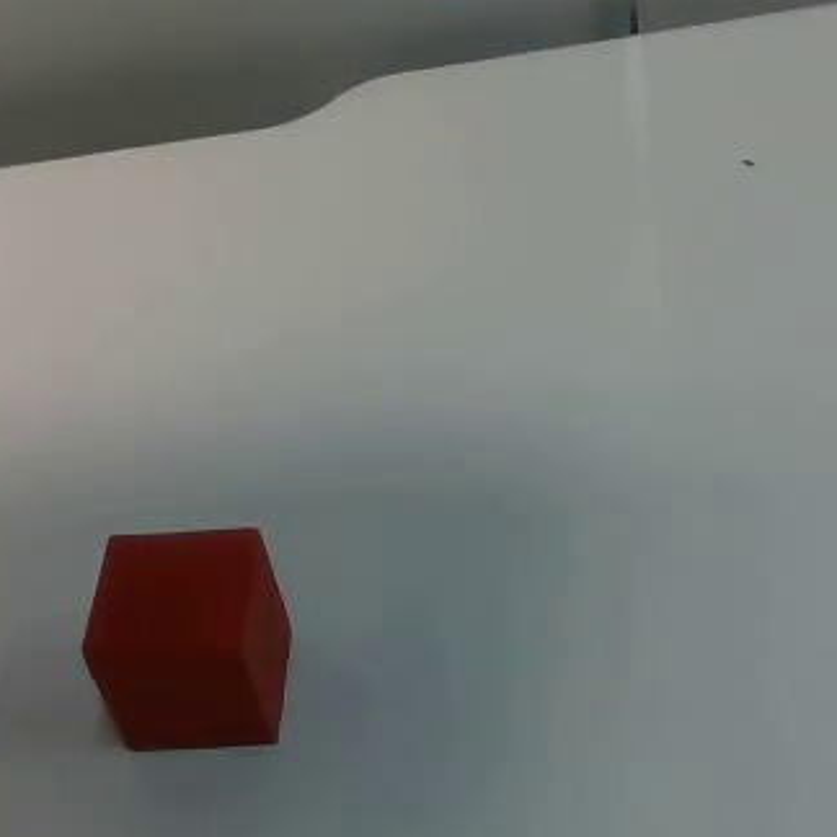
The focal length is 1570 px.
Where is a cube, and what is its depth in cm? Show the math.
Location: (187, 639)
Endpoints: (181, 534), (193, 748)
Size in the image = √((193 − 181)² + (748 − 534)²) = 214 px
Real size ≈ 6.8 cm
Distance from the camera = focal length × real size / size in the image = 1570 × 6.8 / 214 = 49.9 cm
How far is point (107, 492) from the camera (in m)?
0.592
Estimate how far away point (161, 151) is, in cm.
73.9
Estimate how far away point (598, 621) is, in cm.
51.9
